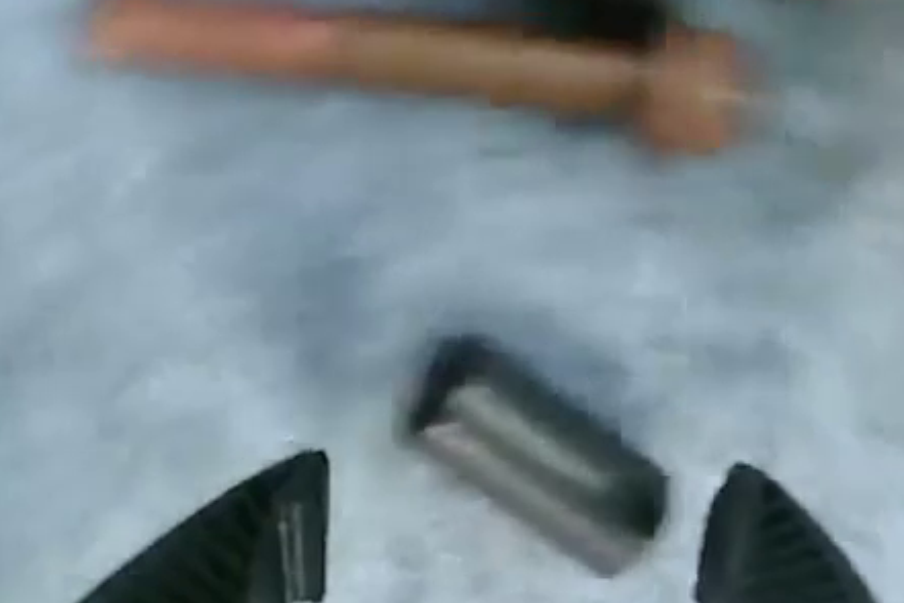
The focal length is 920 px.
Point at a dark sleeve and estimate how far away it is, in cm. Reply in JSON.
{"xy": [536, 452], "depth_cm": 12.4}
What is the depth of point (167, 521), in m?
0.14
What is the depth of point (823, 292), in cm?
12.8
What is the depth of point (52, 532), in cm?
14.5
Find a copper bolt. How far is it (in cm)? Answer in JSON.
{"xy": [406, 54], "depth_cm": 11.1}
